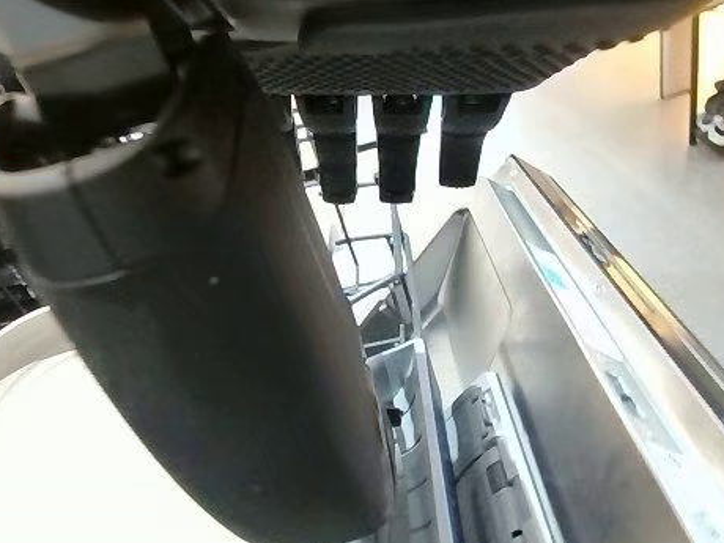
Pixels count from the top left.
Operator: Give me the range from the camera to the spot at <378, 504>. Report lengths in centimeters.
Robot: It's about 10.1 cm away.
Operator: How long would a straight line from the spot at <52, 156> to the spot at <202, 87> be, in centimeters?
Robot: About 2.1 cm, straight-line.
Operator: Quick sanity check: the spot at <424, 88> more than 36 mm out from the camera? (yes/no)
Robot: yes
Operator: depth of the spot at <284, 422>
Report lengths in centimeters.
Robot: Estimated at 7.4 cm.
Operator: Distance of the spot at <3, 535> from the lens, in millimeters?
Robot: Its depth is about 190 mm.
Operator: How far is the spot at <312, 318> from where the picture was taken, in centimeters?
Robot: 7.3 cm.
